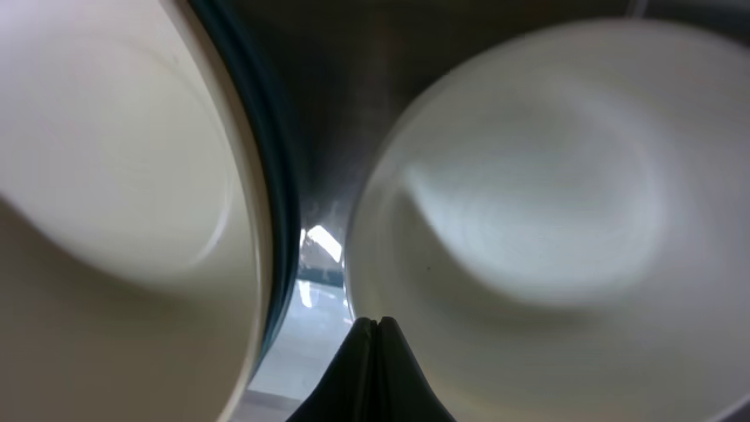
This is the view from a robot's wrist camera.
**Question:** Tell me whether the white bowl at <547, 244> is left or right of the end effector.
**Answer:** right

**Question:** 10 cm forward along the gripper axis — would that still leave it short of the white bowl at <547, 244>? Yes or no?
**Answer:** No.

